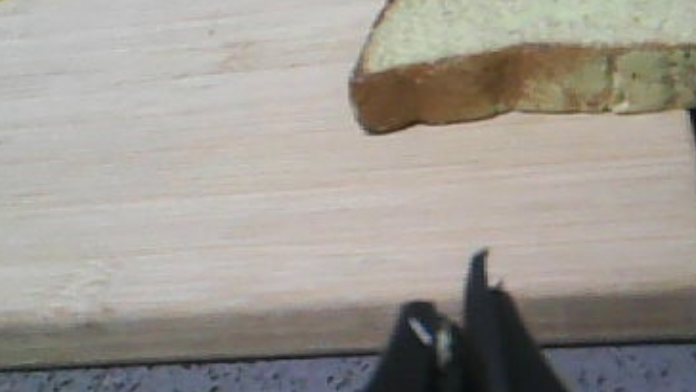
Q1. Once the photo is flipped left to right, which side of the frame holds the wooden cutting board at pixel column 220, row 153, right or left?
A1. right

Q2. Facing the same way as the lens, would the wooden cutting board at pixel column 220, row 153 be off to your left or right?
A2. left

